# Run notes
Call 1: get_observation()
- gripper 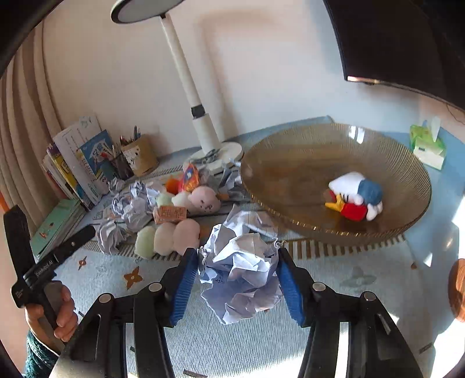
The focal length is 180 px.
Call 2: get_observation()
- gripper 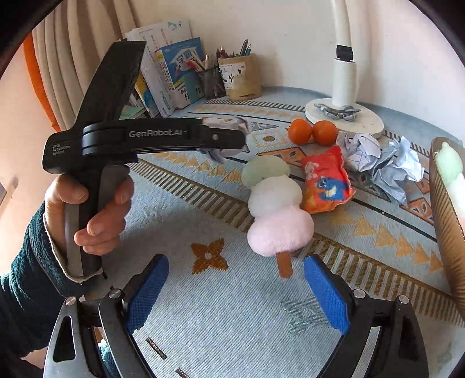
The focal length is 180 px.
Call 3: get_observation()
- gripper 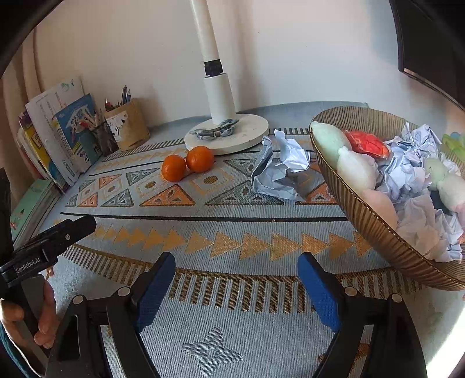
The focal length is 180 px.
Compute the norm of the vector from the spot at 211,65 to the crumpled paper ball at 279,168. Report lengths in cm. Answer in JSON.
{"value_cm": 24.6}

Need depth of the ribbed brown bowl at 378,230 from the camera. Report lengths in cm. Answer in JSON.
{"value_cm": 7.4}

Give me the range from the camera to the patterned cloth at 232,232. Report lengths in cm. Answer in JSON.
{"value_cm": 17.3}

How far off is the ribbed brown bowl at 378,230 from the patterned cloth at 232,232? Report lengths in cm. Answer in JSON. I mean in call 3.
{"value_cm": 12.8}

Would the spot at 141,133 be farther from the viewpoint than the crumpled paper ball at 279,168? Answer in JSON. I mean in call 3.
{"value": true}

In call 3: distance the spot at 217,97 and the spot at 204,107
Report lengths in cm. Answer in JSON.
{"value_cm": 11.1}

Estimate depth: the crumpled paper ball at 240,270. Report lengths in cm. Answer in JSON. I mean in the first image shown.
{"value_cm": 10.4}

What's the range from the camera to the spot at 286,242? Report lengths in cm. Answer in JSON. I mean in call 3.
{"value_cm": 15.6}

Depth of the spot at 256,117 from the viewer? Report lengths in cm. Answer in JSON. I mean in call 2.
{"value_cm": 31.8}

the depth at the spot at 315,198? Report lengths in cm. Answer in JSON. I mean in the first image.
{"value_cm": 25.3}

